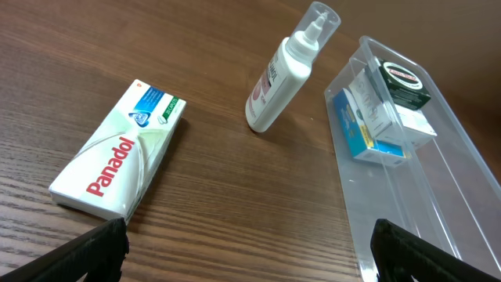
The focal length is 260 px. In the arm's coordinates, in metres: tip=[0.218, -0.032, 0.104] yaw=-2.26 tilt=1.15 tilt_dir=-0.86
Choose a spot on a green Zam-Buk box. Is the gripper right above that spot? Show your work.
Green Zam-Buk box: pixel (409, 93)
Where the gripper would land: below the picture
Offset right in the picture ≈ 0.223 m
Offset up in the picture ≈ 0.210 m
Picture right, in the arm's axes = (cos(yaw), sin(yaw)) = (cos(-2.26), sin(-2.26)) = (-0.636, -0.772)
Picture up, in the arm's axes = (-sin(yaw), cos(yaw)) = (0.772, -0.636)
Move = offset right × picture right + offset up × picture up = 0.223 × (-0.636, -0.772) + 0.210 × (0.772, -0.636) = (0.020, -0.306) m
Target = tip + move = (0.218, -0.032) + (0.020, -0.306) = (0.238, -0.338) m
Distance to move = √(0.020² + (-0.306)²) = 0.307 m
Lined up (within 0.02 m)? 0.307 ≥ 0.02, so no
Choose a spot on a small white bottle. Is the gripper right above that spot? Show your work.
Small white bottle: pixel (287, 71)
Where the gripper would land: below the picture
Offset right in the picture ≈ 0.047 m
Offset up in the picture ≈ 0.161 m
Picture right, in the arm's axes = (cos(yaw), sin(yaw)) = (cos(-2.26), sin(-2.26)) = (-0.636, -0.772)
Picture up, in the arm's axes = (-sin(yaw), cos(yaw)) = (0.772, -0.636)
Move = offset right × picture right + offset up × picture up = 0.047 × (-0.636, -0.772) + 0.161 × (0.772, -0.636) = (0.094, -0.139) m
Target = tip + move = (0.218, -0.032) + (0.094, -0.139) = (0.312, -0.171) m
Distance to move = √(0.094² + (-0.139)²) = 0.168 m
Lined up (within 0.02 m)? 0.168 ≥ 0.02, so no
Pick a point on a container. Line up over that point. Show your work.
Container: pixel (401, 195)
Where the gripper would land: below the picture
Offset right in the picture ≈ 0.167 m
Offset up in the picture ≈ 0.071 m
Picture right, in the arm's axes = (cos(yaw), sin(yaw)) = (cos(-2.26), sin(-2.26)) = (-0.636, -0.772)
Picture up, in the arm's axes = (-sin(yaw), cos(yaw)) = (0.772, -0.636)
Move = offset right × picture right + offset up × picture up = 0.167 × (-0.636, -0.772) + 0.071 × (0.772, -0.636) = (-0.051, -0.174) m
Target = tip + move = (0.218, -0.032) + (-0.051, -0.174) = (0.167, -0.206) m
Distance to move = √((-0.051)² + (-0.174)²) = 0.181 m
Lined up before moving (within 0.02 m)? 0.181 ≥ 0.02, so no
